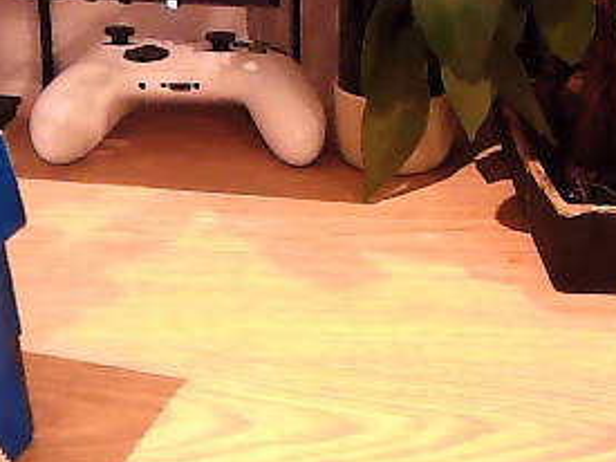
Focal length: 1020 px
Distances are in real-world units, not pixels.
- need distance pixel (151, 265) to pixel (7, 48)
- 23.5 cm
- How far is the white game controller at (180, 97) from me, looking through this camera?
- 57.9 cm
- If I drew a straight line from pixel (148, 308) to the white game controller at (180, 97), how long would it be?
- 18.1 cm
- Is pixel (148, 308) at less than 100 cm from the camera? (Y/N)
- Y
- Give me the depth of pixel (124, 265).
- 46.4 cm
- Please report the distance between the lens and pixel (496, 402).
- 37.4 cm
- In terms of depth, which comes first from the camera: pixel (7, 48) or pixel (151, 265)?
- Pixel (151, 265)
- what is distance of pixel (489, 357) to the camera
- 40.1 cm
